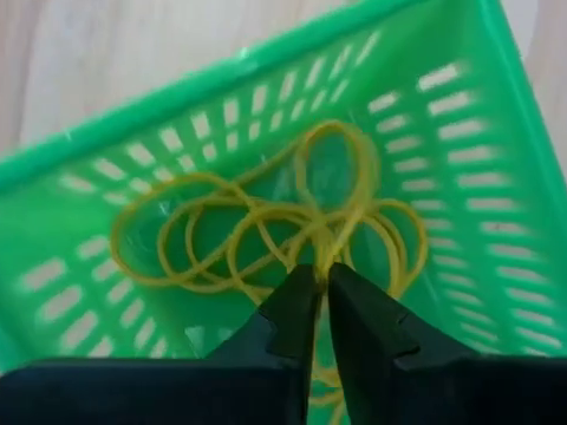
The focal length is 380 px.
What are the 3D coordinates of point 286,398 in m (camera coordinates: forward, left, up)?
(0.036, 0.000, -0.018)

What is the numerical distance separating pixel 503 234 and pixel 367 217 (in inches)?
1.67

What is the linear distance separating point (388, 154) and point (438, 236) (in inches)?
1.26

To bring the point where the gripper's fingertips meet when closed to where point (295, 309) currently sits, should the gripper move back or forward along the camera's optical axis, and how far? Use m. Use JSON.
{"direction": "back", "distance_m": 0.034}

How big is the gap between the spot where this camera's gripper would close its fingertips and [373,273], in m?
0.030

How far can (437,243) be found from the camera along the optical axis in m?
0.127

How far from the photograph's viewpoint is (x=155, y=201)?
11.5cm

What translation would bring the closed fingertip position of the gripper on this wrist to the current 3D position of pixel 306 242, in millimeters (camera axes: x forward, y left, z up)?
(17, 4, 10)

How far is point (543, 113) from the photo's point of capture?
0.145m

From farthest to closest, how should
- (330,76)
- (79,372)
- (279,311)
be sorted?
(330,76)
(279,311)
(79,372)

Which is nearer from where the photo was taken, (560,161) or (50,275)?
(50,275)

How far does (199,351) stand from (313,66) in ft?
0.312

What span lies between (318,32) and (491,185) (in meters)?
0.058

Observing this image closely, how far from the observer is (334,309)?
3.60 inches

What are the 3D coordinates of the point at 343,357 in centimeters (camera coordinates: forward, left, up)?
(8.6, -1.3, -3.3)

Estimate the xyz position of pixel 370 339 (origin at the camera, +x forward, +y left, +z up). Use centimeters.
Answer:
(6.8, -1.6, -2.3)

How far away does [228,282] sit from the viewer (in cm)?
12.2

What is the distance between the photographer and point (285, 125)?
0.115m

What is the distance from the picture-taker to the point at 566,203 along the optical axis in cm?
8.1

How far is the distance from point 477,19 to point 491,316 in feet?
0.291

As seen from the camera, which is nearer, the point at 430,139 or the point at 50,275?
the point at 50,275

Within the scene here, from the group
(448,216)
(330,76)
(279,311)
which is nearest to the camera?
(279,311)

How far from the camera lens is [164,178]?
109 mm

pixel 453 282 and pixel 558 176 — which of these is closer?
pixel 558 176

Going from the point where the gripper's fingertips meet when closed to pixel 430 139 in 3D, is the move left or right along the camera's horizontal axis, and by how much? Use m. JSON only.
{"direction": "right", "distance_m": 0.029}

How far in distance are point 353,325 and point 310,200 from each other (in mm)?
56

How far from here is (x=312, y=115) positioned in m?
0.118
